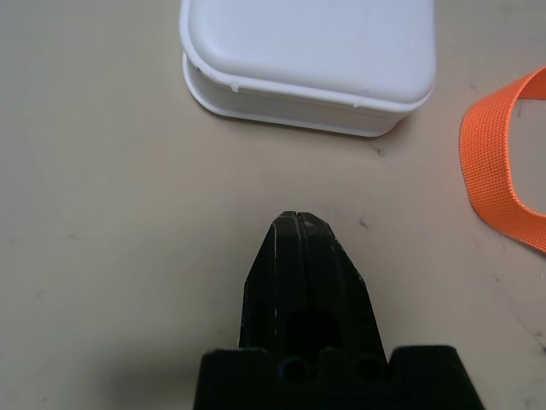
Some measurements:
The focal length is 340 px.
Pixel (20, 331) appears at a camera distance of 97 millimeters.
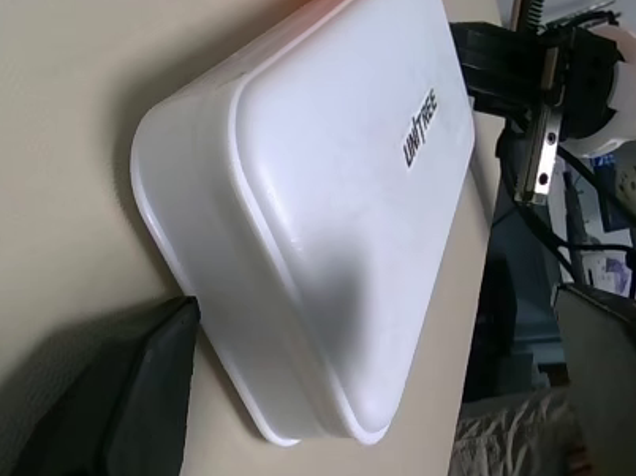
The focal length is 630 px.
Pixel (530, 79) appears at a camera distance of 325 millimeters.
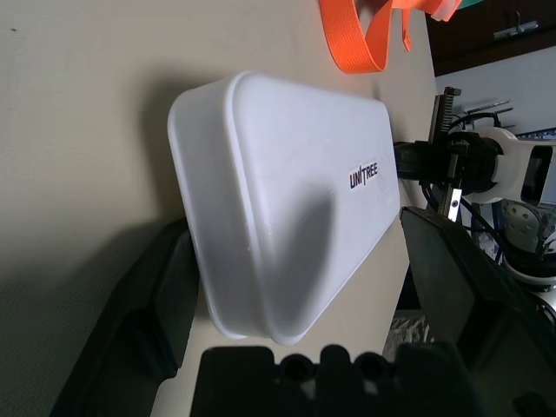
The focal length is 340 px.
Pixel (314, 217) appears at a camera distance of 126 millimeters.
